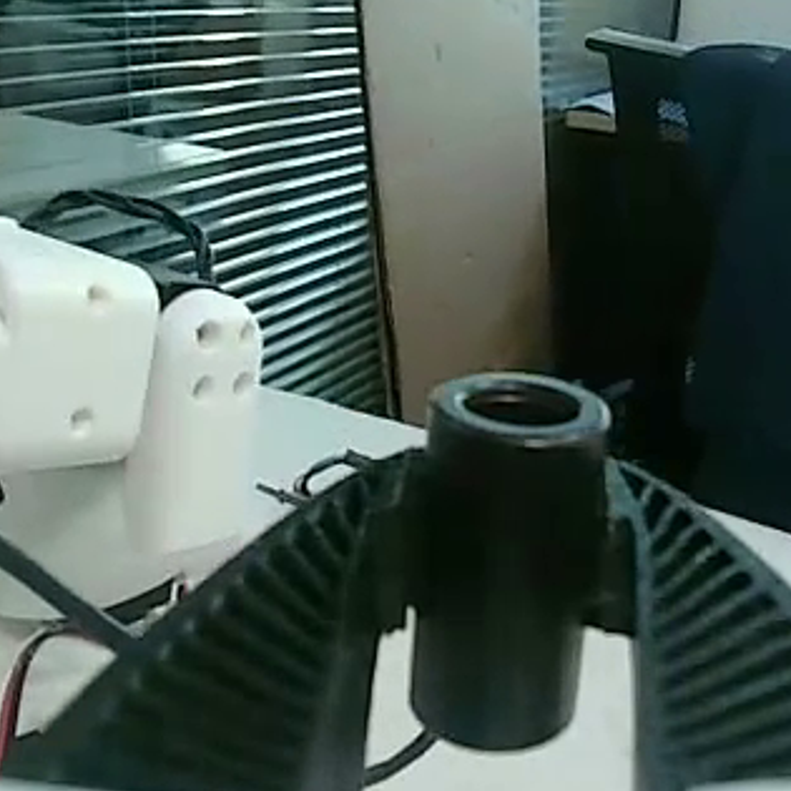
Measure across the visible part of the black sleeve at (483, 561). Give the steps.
Physical span ≈ 2.2 cm
Edges: (409, 560), (607, 564)
Span in pixels = √((607 - 409)² + (564 - 560)²) = 198 px
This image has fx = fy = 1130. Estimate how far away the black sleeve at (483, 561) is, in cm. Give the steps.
Distance = focal length × physical span / span in pixels = 1130 × 2.2 / 198 = 12.6 cm
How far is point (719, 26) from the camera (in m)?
2.88
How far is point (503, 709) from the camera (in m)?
0.13
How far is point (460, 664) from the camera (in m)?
0.13
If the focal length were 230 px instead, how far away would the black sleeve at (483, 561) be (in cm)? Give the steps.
Distance = focal length × physical span / span in pixels = 230 × 2.2 / 198 = 2.6 cm
